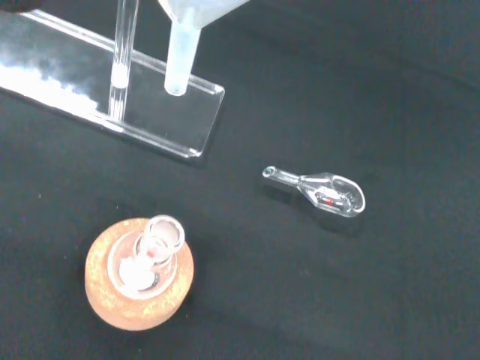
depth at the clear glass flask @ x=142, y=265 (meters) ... 0.330
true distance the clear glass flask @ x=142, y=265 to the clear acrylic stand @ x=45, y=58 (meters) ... 0.244
